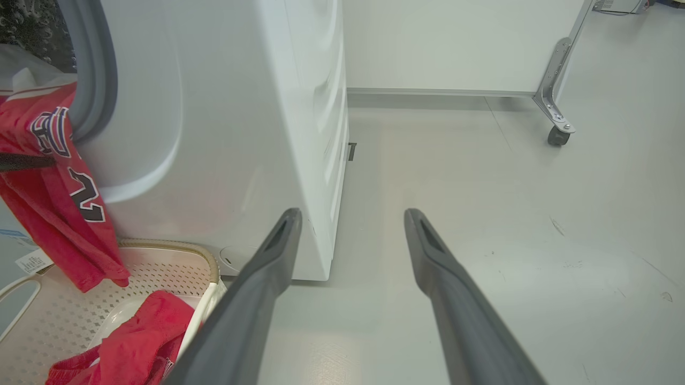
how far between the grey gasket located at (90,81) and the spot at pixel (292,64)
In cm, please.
17.1 centimeters.

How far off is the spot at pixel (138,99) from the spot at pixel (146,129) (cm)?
3.3 centimeters.

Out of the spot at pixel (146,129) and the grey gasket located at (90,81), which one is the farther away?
The spot at pixel (146,129).

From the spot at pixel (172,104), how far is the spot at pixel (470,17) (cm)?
71.4 centimeters.

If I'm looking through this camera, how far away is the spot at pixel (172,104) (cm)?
22.4 centimeters.

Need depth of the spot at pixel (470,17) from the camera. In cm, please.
63.3 centimeters.

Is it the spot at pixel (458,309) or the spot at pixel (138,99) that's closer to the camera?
The spot at pixel (458,309).

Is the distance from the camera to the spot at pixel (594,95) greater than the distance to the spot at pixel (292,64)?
Yes.

